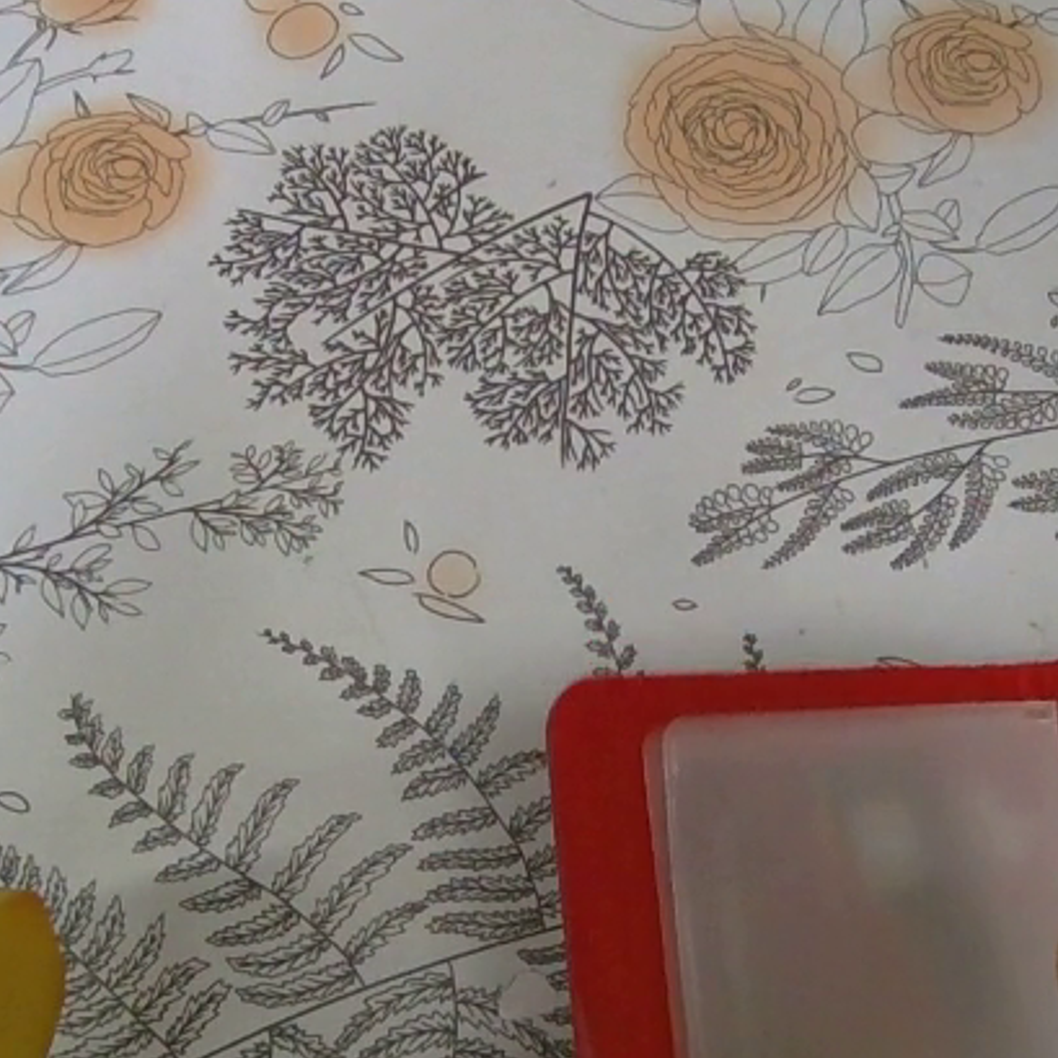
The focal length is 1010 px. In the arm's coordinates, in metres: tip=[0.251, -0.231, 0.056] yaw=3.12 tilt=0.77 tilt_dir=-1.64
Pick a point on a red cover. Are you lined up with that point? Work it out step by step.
Red cover: at (601, 723)
Spot straight below the gripper: (543, 922)
Error right in the image ≈ 0.008 m
Error up in the image ≈ 0.025 m
Image right, in the arm's axes = (cos(yaw), sin(yaw)) = (cos(3.12), sin(3.12)) = (-1.000, 0.022)
Image up, in the arm's axes = (-sin(yaw), cos(yaw)) = (-0.022, -1.000)
Move = error right × image right + error up × image up = 0.008 × (-1.000, 0.022) + 0.025 × (-0.022, -1.000) = (-0.009, -0.025) m
Target = tip + move = (0.251, -0.231) + (-0.009, -0.025) = (0.242, -0.256) m
Length of the move = √((-0.009)² + (-0.025)²) = 0.027 m
Lined up (within 0.02 m)? 0.027 ≥ 0.02, so no
